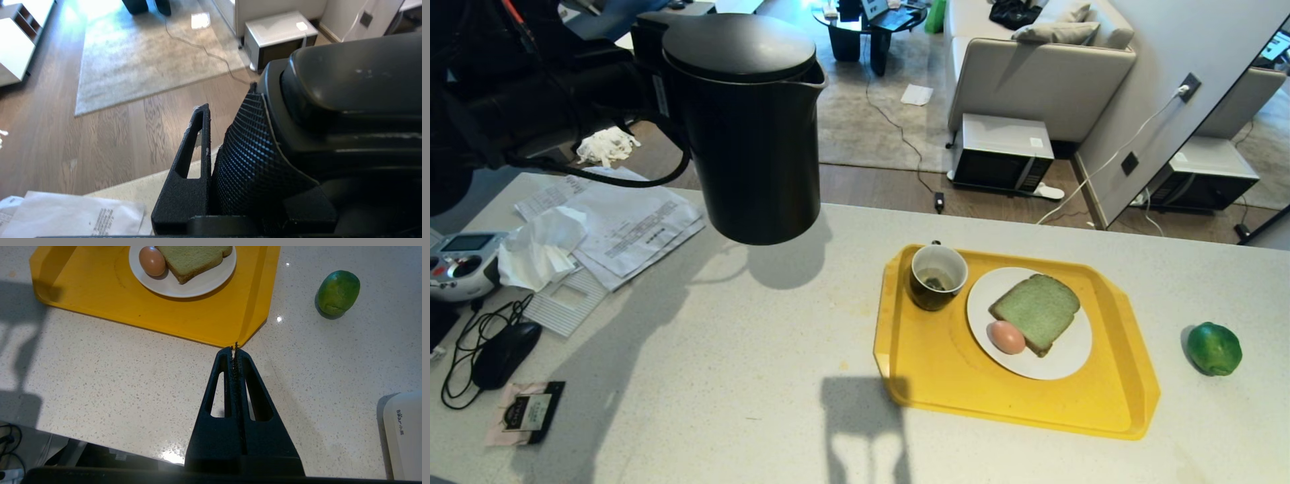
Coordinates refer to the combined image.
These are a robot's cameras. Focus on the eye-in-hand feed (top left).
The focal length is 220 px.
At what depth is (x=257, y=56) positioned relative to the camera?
62.95 inches

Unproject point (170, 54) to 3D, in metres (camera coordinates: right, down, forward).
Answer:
(-0.393, -0.637, 2.022)

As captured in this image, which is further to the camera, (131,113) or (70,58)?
(70,58)

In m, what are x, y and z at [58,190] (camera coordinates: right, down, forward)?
(-1.016, 0.452, 1.392)

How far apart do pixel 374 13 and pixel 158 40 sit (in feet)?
5.915

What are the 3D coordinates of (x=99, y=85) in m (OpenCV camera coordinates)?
(-1.017, -0.332, 1.922)

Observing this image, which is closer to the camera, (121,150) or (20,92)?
(121,150)

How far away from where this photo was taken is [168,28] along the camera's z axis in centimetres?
225.9

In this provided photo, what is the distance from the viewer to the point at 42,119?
177.2cm

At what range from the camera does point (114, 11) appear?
102.21 inches

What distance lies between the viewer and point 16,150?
160.8 centimetres

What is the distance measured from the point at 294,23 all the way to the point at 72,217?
1.761 metres

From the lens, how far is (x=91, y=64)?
209.9 centimetres

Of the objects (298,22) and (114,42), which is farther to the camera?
(114,42)

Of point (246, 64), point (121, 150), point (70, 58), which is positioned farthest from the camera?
point (70, 58)

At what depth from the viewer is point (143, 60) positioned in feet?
6.672

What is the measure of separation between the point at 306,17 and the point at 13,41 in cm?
256.8

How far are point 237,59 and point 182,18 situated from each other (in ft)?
3.095

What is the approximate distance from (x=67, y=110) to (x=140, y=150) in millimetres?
833

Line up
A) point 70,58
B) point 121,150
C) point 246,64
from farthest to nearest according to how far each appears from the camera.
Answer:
point 70,58, point 246,64, point 121,150

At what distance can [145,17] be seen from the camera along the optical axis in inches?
95.99

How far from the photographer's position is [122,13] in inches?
100.54

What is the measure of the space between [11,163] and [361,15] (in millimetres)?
2747
